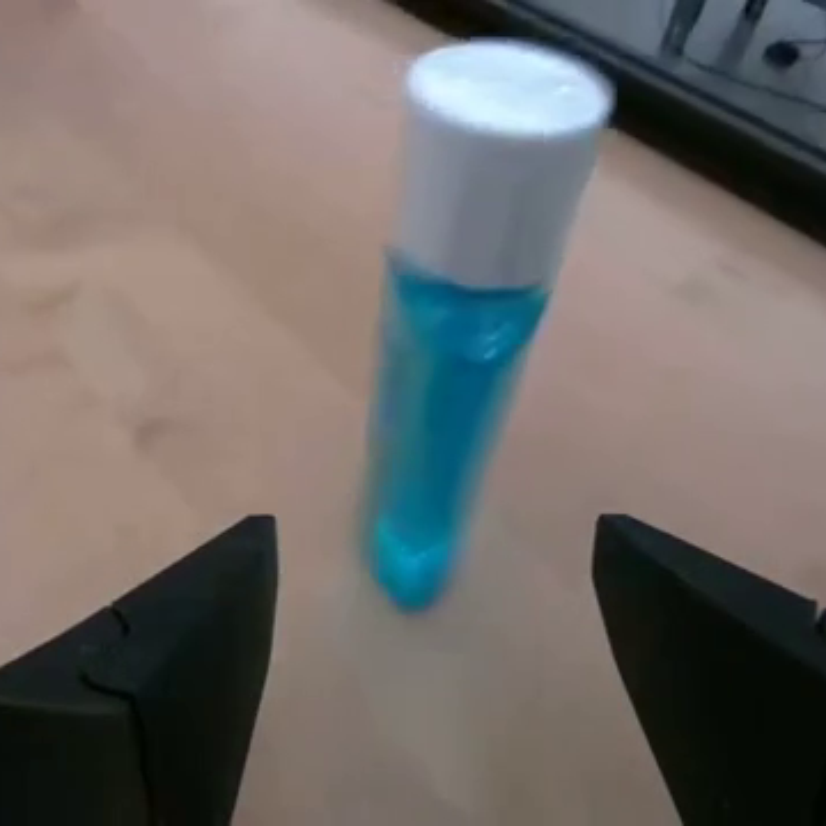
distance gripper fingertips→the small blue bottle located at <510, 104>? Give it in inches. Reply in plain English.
Straight-line range from the fingertips to the small blue bottle located at <510, 104>: 2.4 in.
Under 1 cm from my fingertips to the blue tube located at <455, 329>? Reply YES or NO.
NO
